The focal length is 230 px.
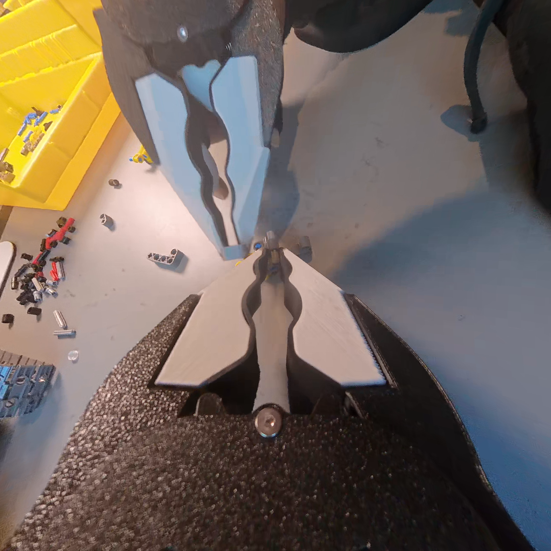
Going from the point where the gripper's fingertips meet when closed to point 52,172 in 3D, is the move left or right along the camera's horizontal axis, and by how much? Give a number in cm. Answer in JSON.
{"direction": "left", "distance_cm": 24.8}

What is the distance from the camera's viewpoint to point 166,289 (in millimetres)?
198

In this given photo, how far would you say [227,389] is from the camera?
68 mm

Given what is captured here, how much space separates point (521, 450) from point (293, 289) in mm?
123

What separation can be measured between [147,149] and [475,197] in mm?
199

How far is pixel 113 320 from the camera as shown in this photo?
20.5cm

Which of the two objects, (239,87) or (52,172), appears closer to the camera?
(239,87)

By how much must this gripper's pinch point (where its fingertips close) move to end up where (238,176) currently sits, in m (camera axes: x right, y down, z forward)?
(-0.021, -0.042, -0.021)

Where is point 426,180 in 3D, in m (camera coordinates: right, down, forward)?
(0.102, -0.064, 0.157)

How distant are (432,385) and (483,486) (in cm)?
2.1

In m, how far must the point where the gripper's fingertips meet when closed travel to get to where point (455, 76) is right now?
0.20

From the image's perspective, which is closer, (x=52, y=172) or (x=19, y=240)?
(x=52, y=172)

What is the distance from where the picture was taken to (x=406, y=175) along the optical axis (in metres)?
0.16

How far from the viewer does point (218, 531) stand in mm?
38

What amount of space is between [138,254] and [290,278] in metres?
0.18

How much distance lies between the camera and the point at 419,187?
15.7 centimetres

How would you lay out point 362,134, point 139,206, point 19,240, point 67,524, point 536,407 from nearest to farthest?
point 67,524 < point 536,407 < point 362,134 < point 139,206 < point 19,240

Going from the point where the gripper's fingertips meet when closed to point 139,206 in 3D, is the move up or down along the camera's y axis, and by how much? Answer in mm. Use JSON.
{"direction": "up", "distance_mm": 59}

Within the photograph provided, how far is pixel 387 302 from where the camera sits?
14.0 cm

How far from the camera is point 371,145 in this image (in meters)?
0.18

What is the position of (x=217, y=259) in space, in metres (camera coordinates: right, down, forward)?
(-0.048, -0.013, 0.191)

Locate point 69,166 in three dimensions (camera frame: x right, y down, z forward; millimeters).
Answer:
(-248, -132, 279)

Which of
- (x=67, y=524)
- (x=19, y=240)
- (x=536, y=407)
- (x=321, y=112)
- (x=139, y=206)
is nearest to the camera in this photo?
(x=67, y=524)

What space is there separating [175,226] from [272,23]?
0.16 metres

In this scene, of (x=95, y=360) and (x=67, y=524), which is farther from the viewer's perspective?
(x=95, y=360)

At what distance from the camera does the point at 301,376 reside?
0.235 feet

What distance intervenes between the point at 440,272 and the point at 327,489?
13.4 centimetres
